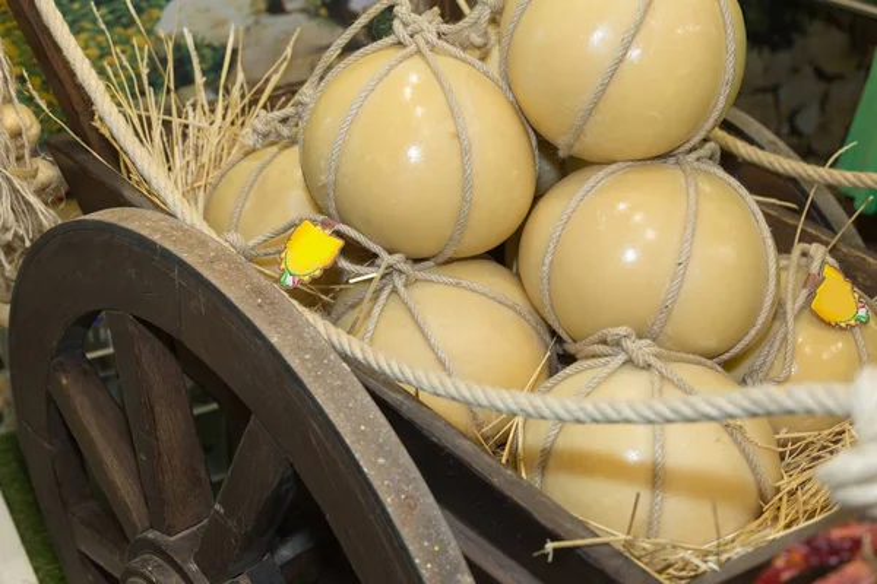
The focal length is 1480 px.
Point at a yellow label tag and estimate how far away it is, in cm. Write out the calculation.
Position in the image: (309, 253)
Edge pixels: (281, 285), (333, 222)
Size in pixels = √((333 − 281)² + (285 − 222)²) = 82 px
Physical size ≈ 7.2 cm
Depth = focal length × physical size / size in pixels = 1480 × 7.2 / 82 = 130.0 cm
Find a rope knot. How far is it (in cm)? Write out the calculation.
Position in the image: (617, 346)
Edge pixels: (569, 343), (659, 351)
Size in pixels = √((659 − 569)² + (351 − 343)²) = 90 px
Physical size ≈ 7.7 cm
Depth = focal length × physical size / size in pixels = 1480 × 7.7 / 90 = 126.6 cm
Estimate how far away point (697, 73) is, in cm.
124.4
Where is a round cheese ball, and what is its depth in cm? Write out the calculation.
Position in the image: (629, 463)
Edge pixels: (524, 443), (775, 481)
Size in pixels = √((775 − 524)² + (481 − 443)²) = 254 px
Physical size ≈ 20.4 cm
Depth = focal length × physical size / size in pixels = 1480 × 20.4 / 254 = 118.9 cm
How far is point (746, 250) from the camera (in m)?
1.268
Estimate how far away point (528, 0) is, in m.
1.281
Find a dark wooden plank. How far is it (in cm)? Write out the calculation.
Position in the image: (161, 428)
Edge pixels: (126, 314), (187, 527)
Size in pixels = √((187 − 126)² + (527 − 314)²) = 222 px
Physical size ≈ 18.6 cm
Depth = focal length × physical size / size in pixels = 1480 × 18.6 / 222 = 124.0 cm
